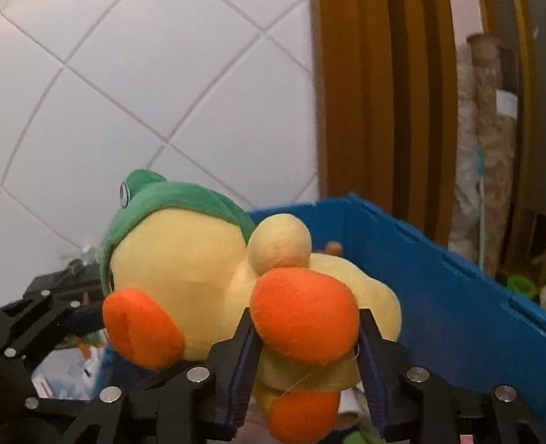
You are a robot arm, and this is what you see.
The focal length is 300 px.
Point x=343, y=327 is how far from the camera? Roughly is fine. 10 centimeters.
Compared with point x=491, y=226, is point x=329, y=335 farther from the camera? Nope.
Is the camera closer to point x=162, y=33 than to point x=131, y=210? Nope.
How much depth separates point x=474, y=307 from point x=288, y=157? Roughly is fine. 62 centimeters.
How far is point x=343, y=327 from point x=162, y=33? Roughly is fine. 88 centimeters.
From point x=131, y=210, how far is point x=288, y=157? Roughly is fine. 78 centimeters.
